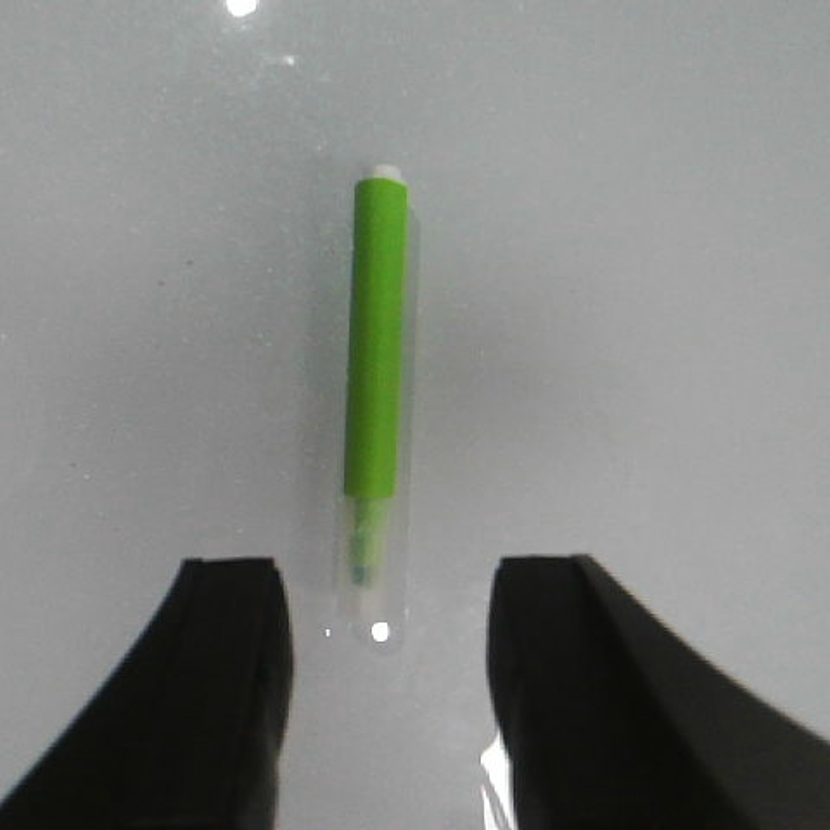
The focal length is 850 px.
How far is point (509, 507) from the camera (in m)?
0.258
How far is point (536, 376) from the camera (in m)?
0.260
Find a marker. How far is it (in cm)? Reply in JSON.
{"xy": [379, 293], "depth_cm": 25.1}
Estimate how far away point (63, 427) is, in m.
0.269
